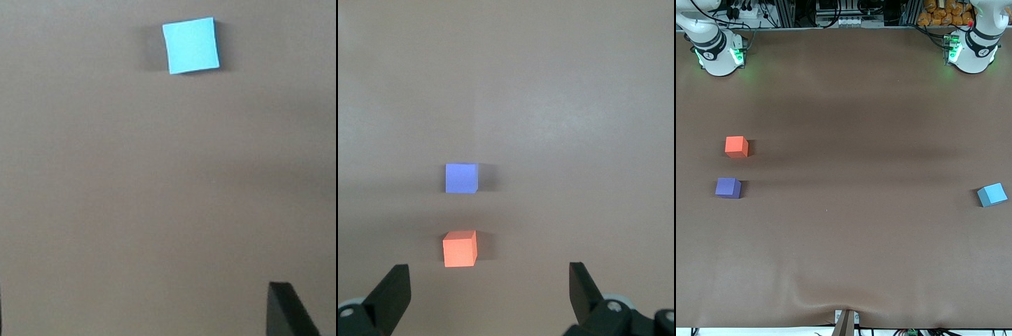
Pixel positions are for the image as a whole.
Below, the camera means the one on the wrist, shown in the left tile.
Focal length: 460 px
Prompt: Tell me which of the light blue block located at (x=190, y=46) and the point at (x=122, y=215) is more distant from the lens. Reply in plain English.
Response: The point at (x=122, y=215) is further.

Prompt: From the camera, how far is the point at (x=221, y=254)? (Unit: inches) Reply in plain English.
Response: Roughly 26.6 in.

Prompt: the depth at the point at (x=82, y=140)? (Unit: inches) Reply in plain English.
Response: The camera is 25.1 in from the point at (x=82, y=140).

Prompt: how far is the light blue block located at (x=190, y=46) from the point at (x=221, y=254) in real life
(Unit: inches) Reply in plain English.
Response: Approximately 12.2 in.

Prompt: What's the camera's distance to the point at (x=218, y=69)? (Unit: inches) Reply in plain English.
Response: That's 23.7 in.

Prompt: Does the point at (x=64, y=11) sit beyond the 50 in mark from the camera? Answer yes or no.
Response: No.

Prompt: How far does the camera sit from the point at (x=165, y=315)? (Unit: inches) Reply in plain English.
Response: Somewhere near 27.9 in.

